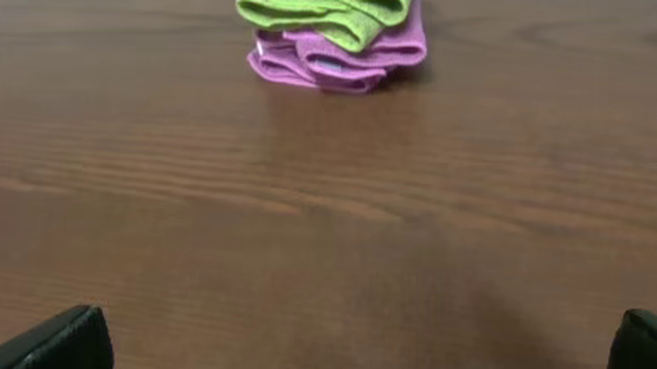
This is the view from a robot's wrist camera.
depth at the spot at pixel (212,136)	405 millimetres
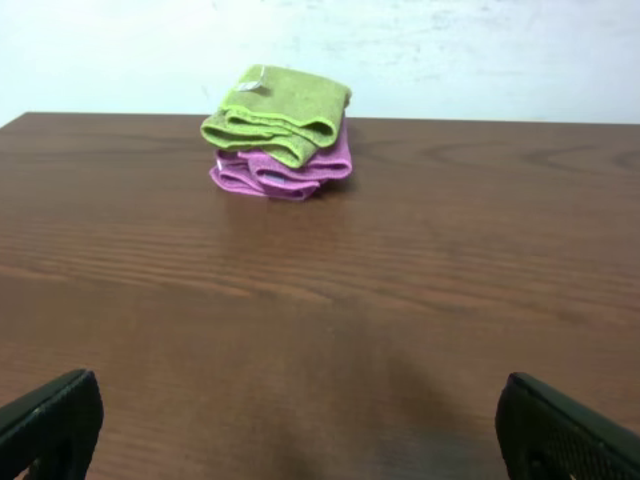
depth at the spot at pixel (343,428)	249 millimetres
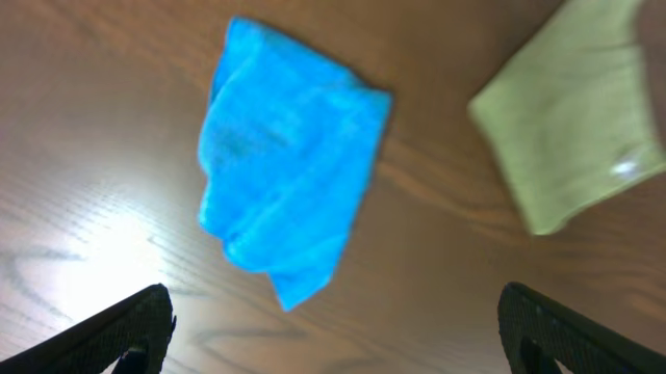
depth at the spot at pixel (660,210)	399 millimetres
